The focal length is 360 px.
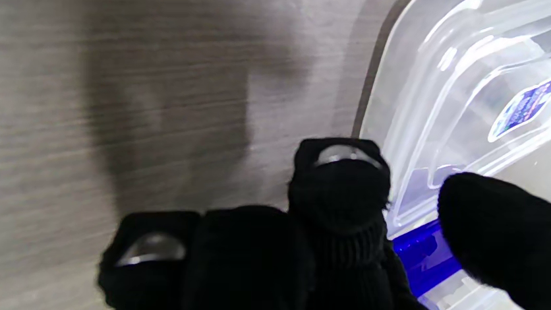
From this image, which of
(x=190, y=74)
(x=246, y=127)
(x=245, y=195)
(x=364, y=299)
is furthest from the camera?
(x=245, y=195)

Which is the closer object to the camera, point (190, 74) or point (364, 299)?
point (364, 299)

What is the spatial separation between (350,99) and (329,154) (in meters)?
0.060

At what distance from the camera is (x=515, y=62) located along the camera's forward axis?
0.513 feet

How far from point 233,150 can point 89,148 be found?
3.9 centimetres

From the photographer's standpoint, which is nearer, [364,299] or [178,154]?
[364,299]

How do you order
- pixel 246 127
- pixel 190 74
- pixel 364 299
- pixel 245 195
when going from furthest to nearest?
pixel 245 195
pixel 246 127
pixel 190 74
pixel 364 299

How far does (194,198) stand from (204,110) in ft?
0.113

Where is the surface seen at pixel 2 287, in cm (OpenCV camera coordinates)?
(-7.3, 3.6, 10.2)

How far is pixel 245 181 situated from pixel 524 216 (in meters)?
0.082

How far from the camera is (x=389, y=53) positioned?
0.380ft

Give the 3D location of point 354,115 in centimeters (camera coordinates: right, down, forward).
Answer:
(3.0, -1.5, 13.1)

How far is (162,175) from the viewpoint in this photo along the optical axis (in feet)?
0.342

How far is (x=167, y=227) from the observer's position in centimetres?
6.6

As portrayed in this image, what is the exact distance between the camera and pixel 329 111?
123mm

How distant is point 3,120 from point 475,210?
9.9cm

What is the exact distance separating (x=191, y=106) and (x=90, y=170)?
2.9cm

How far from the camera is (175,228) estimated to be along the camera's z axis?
6.6cm

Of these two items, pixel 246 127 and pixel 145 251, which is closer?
pixel 145 251

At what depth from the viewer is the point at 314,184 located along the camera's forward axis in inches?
2.60

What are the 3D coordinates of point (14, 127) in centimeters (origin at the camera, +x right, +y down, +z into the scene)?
(-5.2, -0.6, 7.5)

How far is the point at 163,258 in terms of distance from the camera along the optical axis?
0.204 ft

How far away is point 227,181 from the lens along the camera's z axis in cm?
12.0
